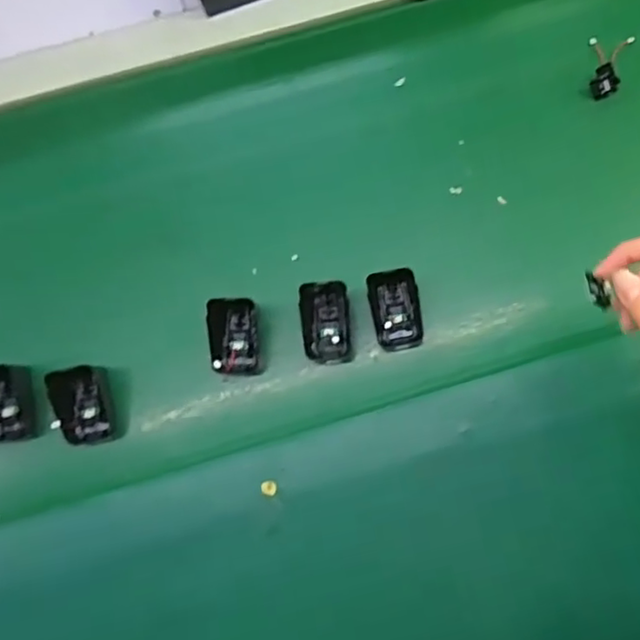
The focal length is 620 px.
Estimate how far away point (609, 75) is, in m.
0.613
